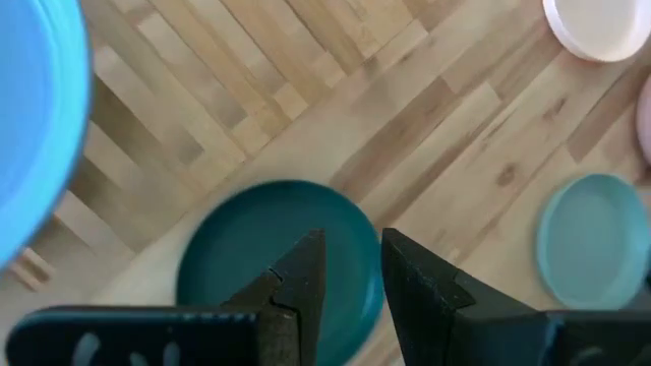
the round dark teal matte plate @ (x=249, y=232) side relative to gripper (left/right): left
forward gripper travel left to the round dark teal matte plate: 186 mm
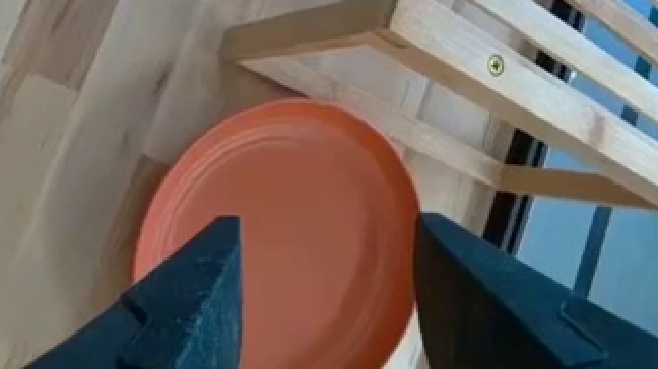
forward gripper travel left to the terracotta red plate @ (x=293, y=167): 282 mm
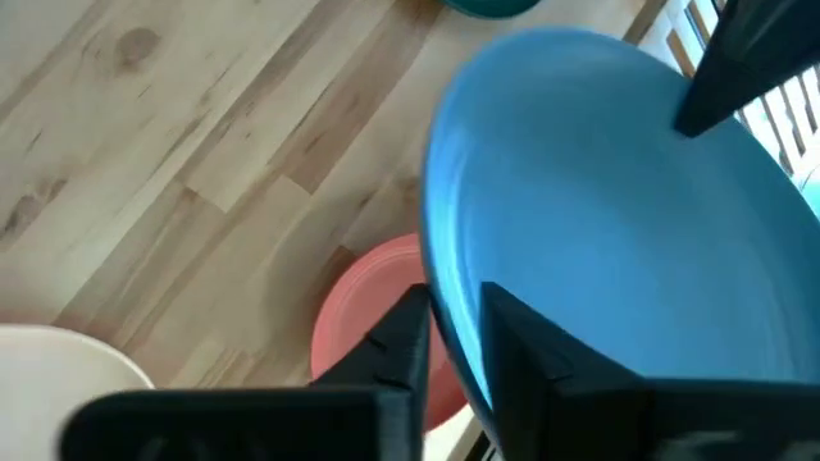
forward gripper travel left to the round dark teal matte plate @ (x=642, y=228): 71 mm
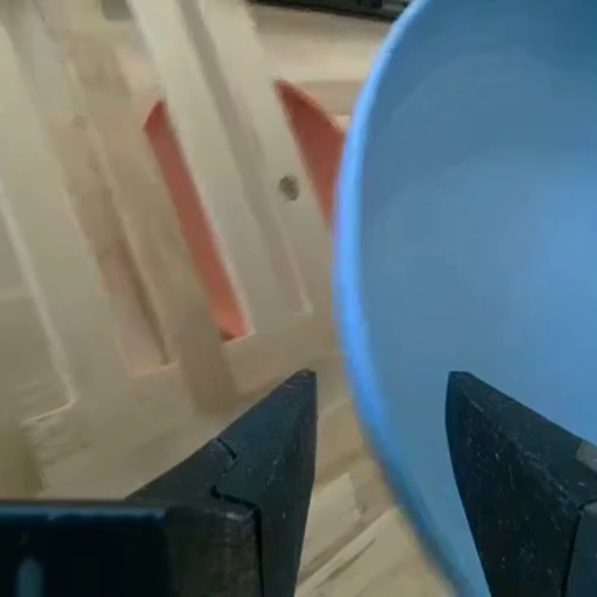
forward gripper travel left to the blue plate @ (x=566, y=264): 80 mm
